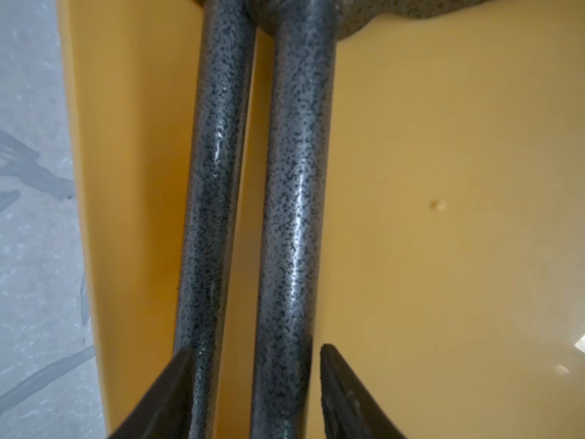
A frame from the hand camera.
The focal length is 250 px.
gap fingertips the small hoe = 2.4 inches
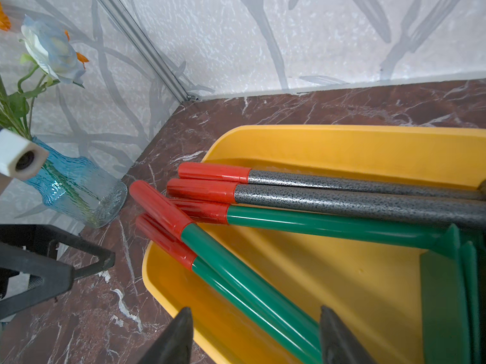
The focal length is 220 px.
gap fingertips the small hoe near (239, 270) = 4.1 inches
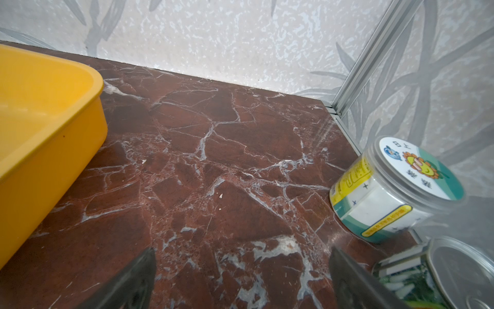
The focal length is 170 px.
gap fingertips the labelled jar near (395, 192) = 6.3 inches
